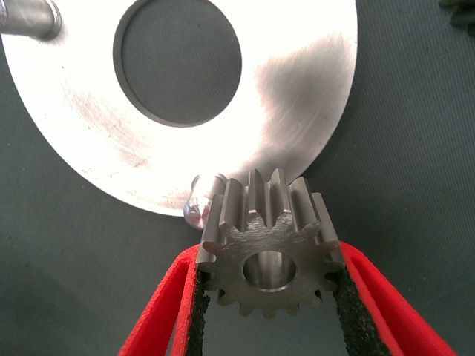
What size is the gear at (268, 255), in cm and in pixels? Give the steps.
Real span ≈ 4.3 cm
Edge pixels: (240, 183), (291, 314)
Apparent span = √((291 - 240)² + (314 - 183)²) = 141 px
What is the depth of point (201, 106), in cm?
11.9
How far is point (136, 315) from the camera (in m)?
0.173
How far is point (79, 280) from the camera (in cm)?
16.3
